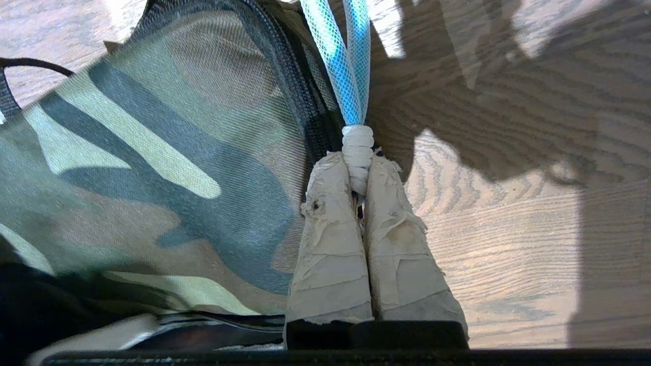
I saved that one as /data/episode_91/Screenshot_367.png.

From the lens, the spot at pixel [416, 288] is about 8.0 cm away.
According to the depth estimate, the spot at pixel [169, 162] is 15.1 cm from the camera.
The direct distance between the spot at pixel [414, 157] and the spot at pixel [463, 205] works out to 7.8 cm.
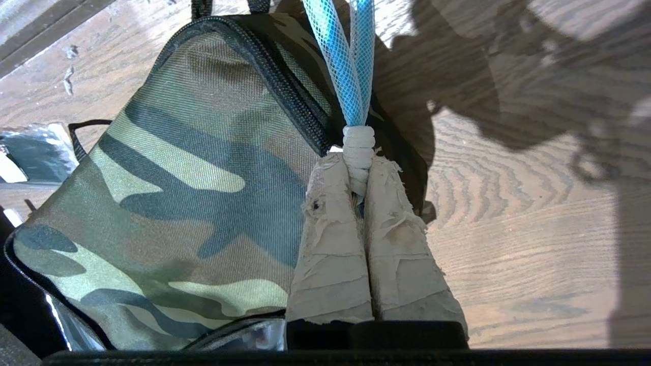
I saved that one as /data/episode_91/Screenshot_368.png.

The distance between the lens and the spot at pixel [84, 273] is 26.7 cm.
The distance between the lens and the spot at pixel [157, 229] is 23.0 cm.
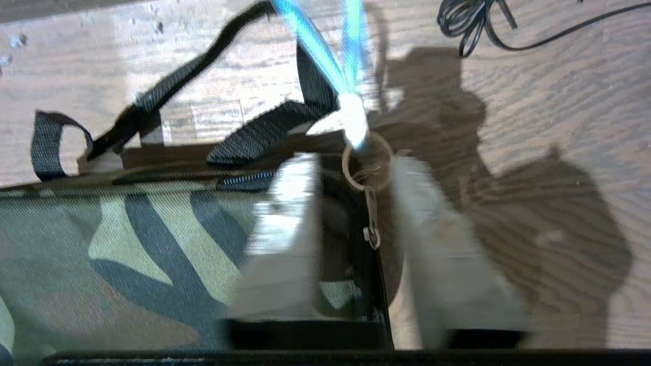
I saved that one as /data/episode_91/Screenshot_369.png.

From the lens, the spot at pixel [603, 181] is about 30.9 cm away.
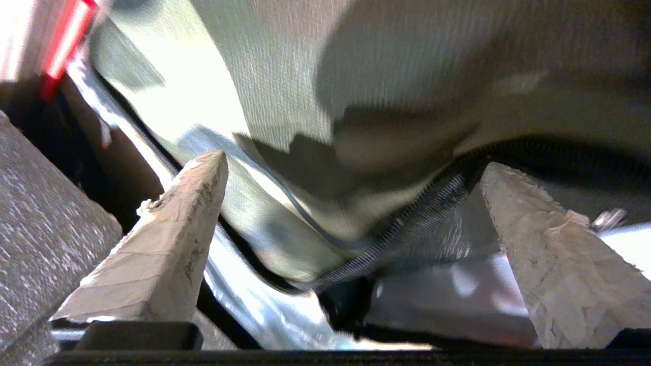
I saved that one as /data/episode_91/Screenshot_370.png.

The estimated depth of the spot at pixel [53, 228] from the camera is 38.1 cm.
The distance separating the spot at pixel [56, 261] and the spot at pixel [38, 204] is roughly 6.9 cm.
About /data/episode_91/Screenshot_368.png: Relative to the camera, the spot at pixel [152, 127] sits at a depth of 19.5 cm.
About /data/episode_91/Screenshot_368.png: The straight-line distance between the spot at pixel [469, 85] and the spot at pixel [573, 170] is 14.3 cm.
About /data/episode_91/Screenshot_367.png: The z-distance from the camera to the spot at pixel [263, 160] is 14.1 cm.
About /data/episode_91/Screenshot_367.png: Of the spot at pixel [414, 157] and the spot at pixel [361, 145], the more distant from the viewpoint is the spot at pixel [414, 157].
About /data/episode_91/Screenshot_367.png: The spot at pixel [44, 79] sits 34.8 cm from the camera.
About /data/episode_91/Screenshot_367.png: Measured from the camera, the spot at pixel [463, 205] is 34.7 cm away.
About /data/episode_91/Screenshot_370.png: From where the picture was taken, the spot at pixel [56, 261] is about 37.8 cm away.
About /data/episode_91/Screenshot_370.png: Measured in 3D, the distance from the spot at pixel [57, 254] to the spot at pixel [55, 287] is 3.8 cm.
